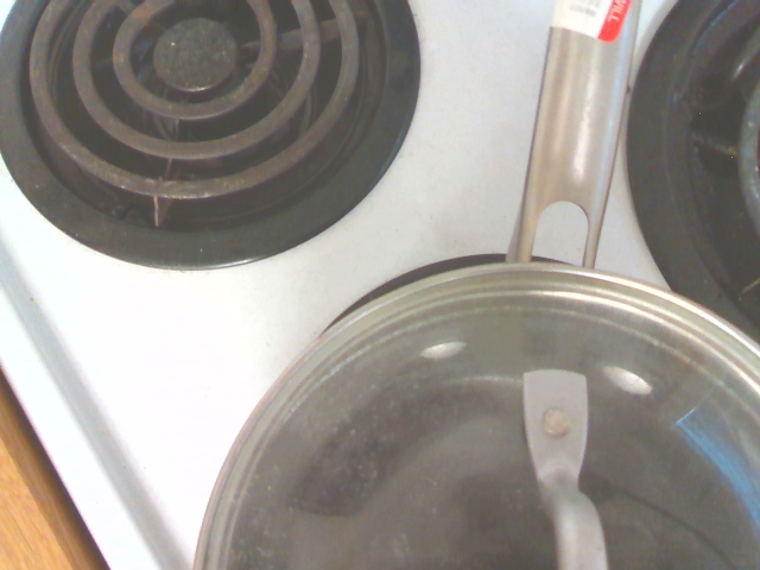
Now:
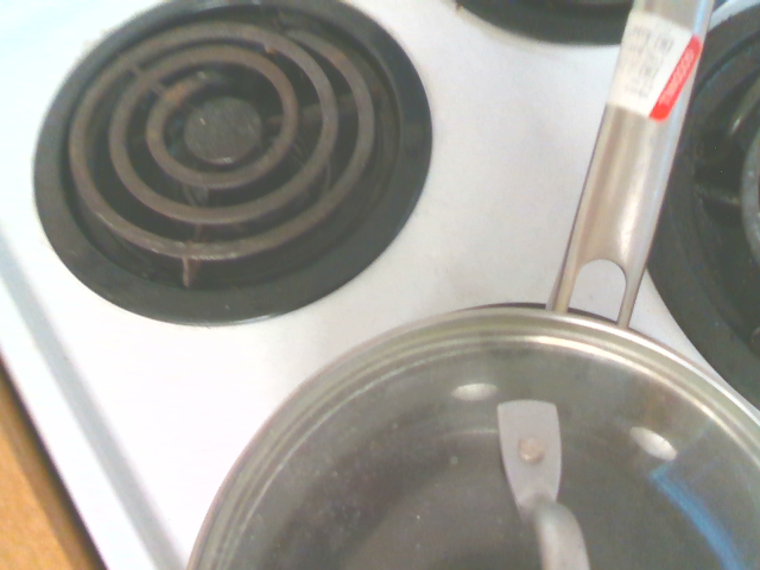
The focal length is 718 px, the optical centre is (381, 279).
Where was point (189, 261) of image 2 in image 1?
[160, 200]
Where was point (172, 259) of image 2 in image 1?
[142, 197]
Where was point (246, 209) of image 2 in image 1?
[221, 145]
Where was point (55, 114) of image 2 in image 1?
[12, 31]
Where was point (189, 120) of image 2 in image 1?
[159, 43]
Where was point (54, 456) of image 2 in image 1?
[21, 401]
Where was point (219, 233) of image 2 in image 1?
[192, 170]
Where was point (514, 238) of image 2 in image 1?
[503, 184]
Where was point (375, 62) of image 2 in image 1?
out of view
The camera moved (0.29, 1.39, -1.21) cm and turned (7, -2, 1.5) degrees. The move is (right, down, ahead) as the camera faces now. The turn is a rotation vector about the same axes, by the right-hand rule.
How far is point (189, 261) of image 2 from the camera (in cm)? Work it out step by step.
Match in image 1: (160, 200)
Lens distortion: small
Corrected for the turn = (160, 200) rotated by (-7, 2, -1.5) degrees = (187, 294)
Shift in y = 294 - 261 = 33 px
Pixels from centre = 294 - 279 = 15 px
Depth = (focal length × move down - pixels from centre × move ahead) / shift = (718 × 1.39 - 15 × (-1.21)) / 33 = (998.02 - (-18.15)) / 33 = 1016.17 / 33 = 30.8 cm
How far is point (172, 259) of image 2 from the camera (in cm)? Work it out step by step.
Match in image 1: (142, 197)
Lens distortion: small
Corrected for the turn = (142, 197) rotated by (-7, 2, -1.5) degrees = (170, 291)
Shift in y = 291 - 259 = 32 px
Pixels from centre = 291 - 279 = 12 px
Depth = (focal length × move down - pixels from centre × move ahead) / shift = (718 × 1.39 - 12 × (-1.21)) / 32 = (998.02 - (-14.52)) / 32 = 1012.54 / 32 = 31.6 cm
